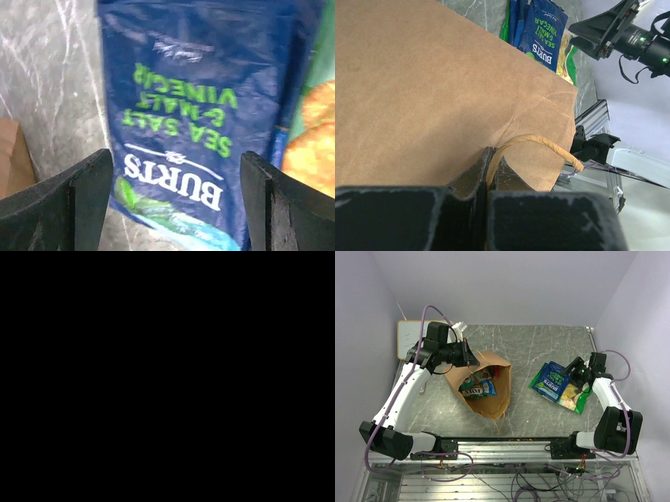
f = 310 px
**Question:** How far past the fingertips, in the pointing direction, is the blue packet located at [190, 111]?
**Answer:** Around 1.8 inches.

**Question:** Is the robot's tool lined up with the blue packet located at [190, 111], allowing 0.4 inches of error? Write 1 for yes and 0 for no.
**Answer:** 0

